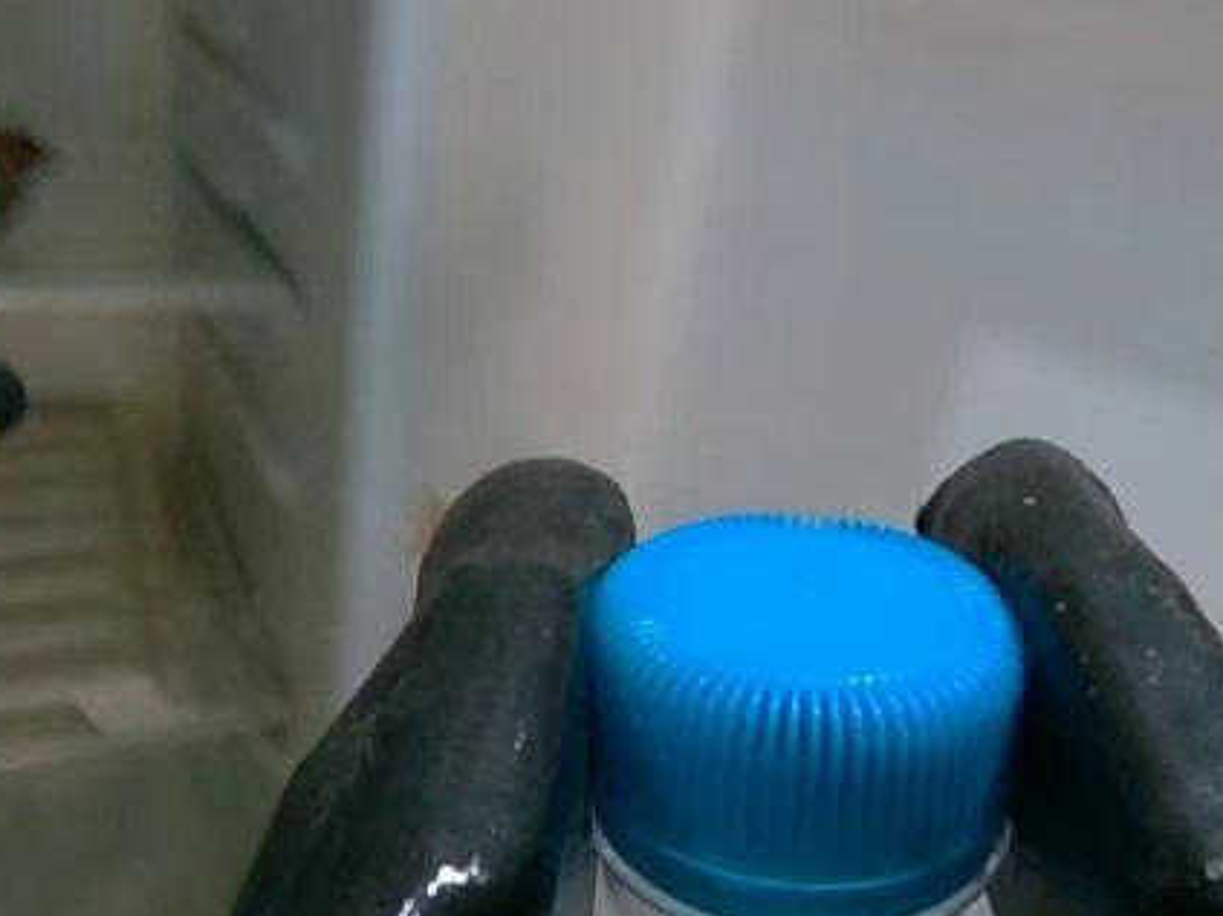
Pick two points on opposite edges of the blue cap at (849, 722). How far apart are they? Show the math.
Physical span ≈ 2.5 cm
Edge pixels: (594, 722), (1010, 722)
Span in the image = 1010 - 594 = 416 px
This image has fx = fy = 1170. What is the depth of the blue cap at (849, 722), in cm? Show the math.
Depth = focal length × physical span / span in the image = 1170 × 2.5 / 416 = 7.0 cm
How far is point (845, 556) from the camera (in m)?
0.077
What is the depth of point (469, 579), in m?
0.073
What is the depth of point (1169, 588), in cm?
7.2
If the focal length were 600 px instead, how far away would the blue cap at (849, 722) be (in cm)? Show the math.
Depth = focal length × physical span / span in the image = 600 × 2.5 / 416 = 3.6 cm
